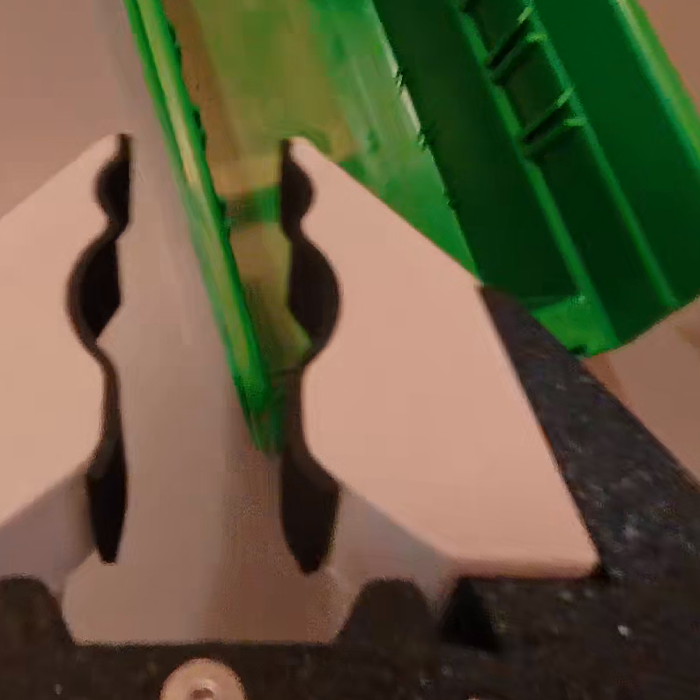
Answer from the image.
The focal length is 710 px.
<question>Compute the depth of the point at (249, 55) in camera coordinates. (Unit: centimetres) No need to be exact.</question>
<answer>24 centimetres</answer>
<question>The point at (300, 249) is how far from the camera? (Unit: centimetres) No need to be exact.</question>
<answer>11 centimetres</answer>
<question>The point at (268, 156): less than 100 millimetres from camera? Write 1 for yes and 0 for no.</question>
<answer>0</answer>
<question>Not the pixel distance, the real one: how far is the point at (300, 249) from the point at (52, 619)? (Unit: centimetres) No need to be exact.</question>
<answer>6 centimetres</answer>
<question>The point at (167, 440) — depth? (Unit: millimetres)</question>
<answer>252 millimetres</answer>
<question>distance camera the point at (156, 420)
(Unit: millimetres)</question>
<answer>253 millimetres</answer>
